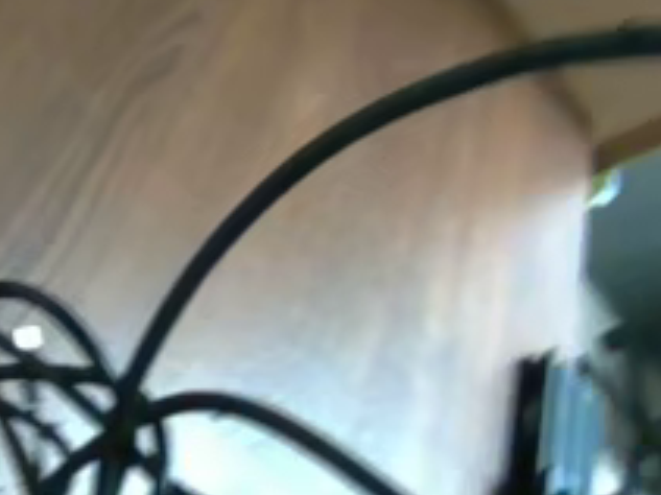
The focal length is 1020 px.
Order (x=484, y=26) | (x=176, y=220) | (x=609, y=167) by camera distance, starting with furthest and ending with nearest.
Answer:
(x=609, y=167) > (x=484, y=26) > (x=176, y=220)

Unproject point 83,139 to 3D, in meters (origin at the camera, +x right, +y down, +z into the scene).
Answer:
(-0.112, -0.049, 0.455)

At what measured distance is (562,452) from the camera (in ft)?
2.15

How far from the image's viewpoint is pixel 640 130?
0.98m

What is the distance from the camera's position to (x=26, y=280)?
15.59 inches

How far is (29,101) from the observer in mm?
436

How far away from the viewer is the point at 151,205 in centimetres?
47.6

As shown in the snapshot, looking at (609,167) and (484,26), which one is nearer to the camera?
(484,26)

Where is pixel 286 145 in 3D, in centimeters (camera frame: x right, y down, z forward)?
(-2.7, -5.6, 58.4)

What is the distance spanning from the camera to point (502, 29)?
0.90 meters

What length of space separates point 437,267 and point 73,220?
0.960 feet

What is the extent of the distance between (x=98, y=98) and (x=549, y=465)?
0.35m

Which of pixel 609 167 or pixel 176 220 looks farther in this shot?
pixel 609 167

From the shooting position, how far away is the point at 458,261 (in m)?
0.69

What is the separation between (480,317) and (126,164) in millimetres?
295

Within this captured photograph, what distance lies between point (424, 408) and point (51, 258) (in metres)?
0.26

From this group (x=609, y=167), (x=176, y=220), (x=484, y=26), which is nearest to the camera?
(x=176, y=220)

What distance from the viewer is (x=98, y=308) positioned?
0.42 meters

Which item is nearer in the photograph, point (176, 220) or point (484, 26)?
point (176, 220)

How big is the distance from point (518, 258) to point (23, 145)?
0.43 m

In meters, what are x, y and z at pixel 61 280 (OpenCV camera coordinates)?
(-0.111, 0.013, 0.412)

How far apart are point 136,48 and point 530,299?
1.181ft

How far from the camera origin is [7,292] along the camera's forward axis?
15.21 inches
